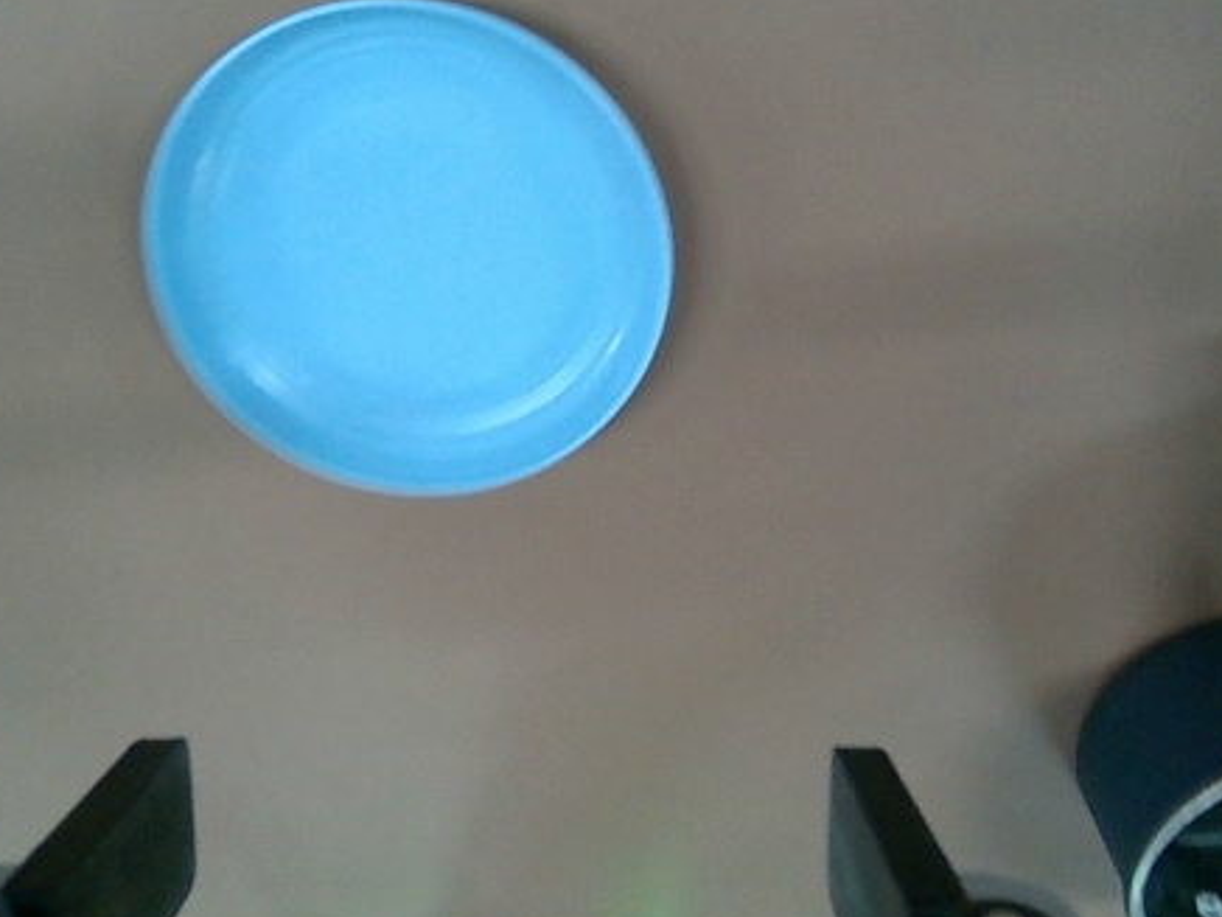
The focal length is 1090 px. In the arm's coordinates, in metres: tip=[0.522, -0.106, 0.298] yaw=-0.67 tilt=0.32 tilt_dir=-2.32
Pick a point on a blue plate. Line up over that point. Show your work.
Blue plate: at (407, 239)
Spot straight below the gripper: (576, 223)
Error right in the picture ≈ -0.066 m
Error up in the picture ≈ -0.007 m
Picture right, in the arm's axes = (cos(yaw), sin(yaw)) = (cos(-0.67), sin(-0.67)) = (0.784, -0.621)
Picture up, in the arm's axes = (-sin(yaw), cos(yaw)) = (0.621, 0.784)
Move = error right * picture right + error up * picture up = -0.066 * (0.784, -0.621) + (-0.007) * (0.621, 0.784) = (-0.056, 0.035) m
Goal = tip + move = (0.522, -0.106) + (-0.056, 0.035) = (0.466, -0.071) m
Distance to move = sqrt((-0.056)^2 + 0.035^2) = 0.066 m
Lined up before the move (within 0.02 m)? 0.066 >= 0.02, so no
